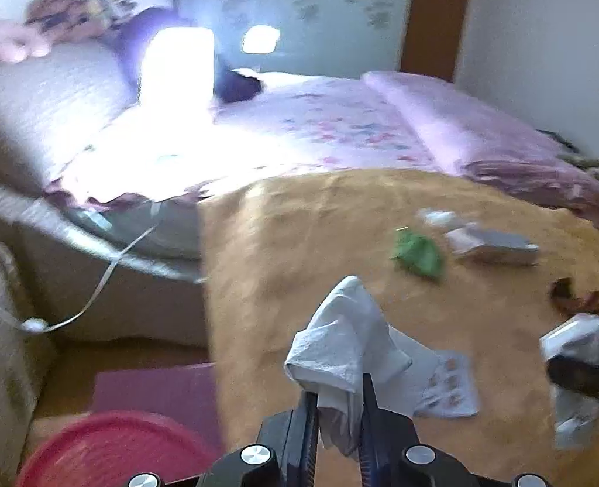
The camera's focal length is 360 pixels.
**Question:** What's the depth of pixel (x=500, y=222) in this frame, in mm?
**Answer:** 451 mm

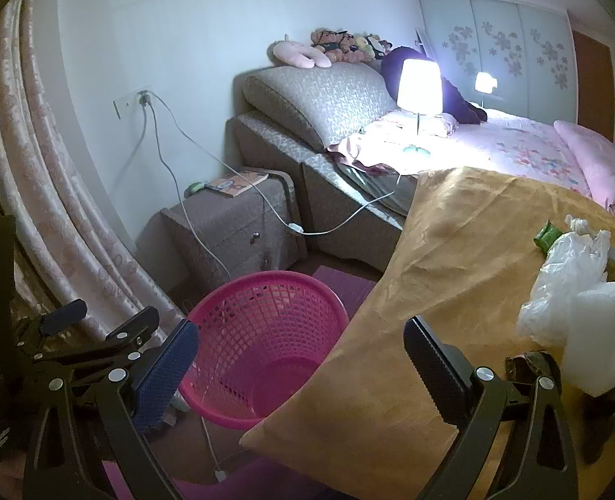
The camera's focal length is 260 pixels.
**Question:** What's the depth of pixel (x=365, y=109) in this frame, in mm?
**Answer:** 1118 mm

